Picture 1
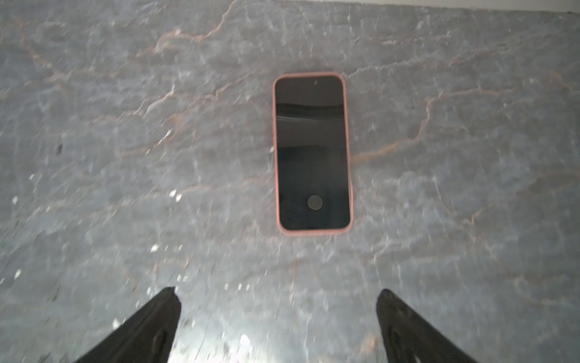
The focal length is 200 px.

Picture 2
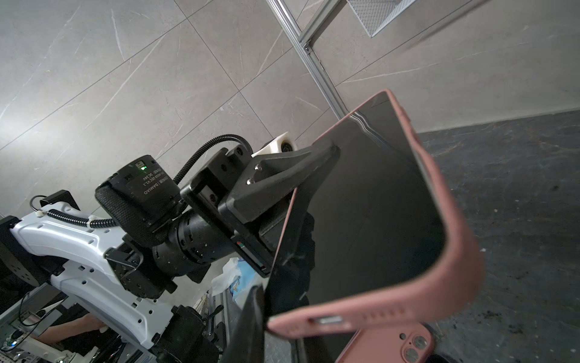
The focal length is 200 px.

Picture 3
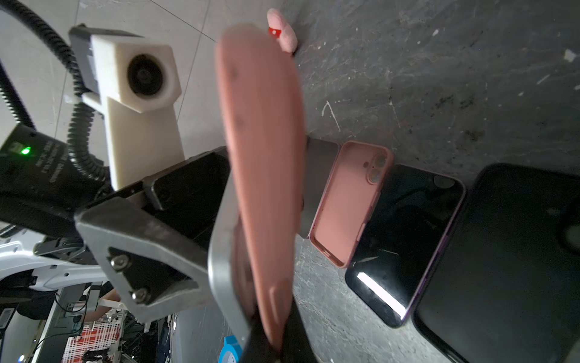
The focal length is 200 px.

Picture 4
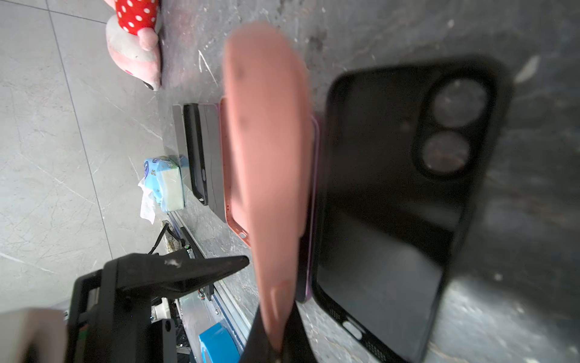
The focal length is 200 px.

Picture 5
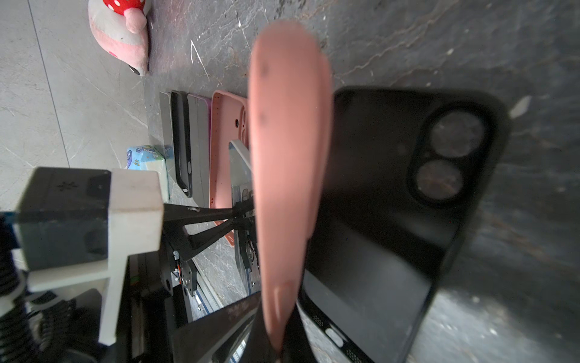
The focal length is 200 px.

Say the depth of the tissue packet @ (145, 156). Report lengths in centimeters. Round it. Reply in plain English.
About 44 cm from the camera.
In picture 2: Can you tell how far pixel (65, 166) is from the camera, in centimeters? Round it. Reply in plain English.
Looks like 57 cm.
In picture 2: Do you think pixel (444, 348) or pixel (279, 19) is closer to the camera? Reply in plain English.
Pixel (444, 348), it seems.
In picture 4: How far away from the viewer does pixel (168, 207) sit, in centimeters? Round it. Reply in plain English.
Its depth is about 47 cm.
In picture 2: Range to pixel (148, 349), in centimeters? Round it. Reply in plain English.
I'd estimate 35 cm.
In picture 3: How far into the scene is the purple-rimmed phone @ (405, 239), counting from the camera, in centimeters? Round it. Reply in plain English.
The depth is 21 cm.
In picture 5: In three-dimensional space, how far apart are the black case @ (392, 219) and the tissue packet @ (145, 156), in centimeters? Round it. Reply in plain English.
I get 49 cm.
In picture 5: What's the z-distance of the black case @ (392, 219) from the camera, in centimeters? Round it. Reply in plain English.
10 cm or so.
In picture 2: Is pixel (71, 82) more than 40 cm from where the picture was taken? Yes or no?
yes
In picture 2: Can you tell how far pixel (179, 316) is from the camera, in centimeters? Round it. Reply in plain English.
The camera is 40 cm from pixel (179, 316).
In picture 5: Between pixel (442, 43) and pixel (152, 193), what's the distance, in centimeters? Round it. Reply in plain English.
Somewhere around 14 cm.
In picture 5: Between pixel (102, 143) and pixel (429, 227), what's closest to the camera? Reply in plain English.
Pixel (429, 227).
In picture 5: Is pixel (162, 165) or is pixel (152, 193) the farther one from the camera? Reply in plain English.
That would be pixel (162, 165).
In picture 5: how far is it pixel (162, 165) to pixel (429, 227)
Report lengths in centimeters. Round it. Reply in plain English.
Best guess: 49 cm.
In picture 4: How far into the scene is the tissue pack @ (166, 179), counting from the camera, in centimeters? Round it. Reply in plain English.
Around 46 cm.
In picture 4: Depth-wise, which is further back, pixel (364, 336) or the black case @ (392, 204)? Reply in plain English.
Pixel (364, 336) is the farther one.
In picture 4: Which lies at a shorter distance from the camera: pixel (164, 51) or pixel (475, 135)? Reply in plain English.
Pixel (475, 135) is in front.
